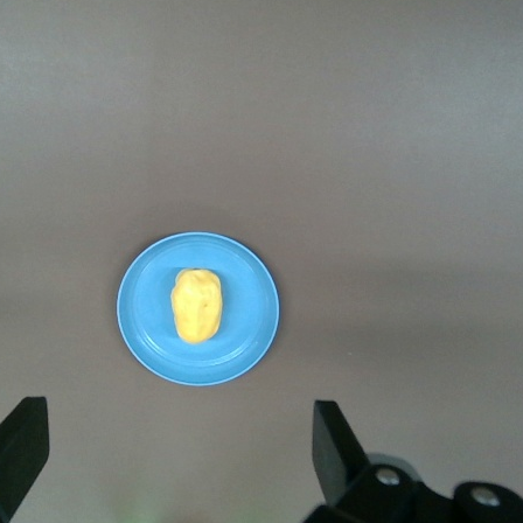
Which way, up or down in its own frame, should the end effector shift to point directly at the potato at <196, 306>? Down.
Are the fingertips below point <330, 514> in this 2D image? No.
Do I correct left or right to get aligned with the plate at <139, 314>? Left.
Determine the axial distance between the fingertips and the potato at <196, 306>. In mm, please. 349 mm.
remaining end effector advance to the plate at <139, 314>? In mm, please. 401 mm.
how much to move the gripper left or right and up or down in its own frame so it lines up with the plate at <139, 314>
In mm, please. Left by 80 mm, then down by 74 mm.
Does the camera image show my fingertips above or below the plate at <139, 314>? Below.
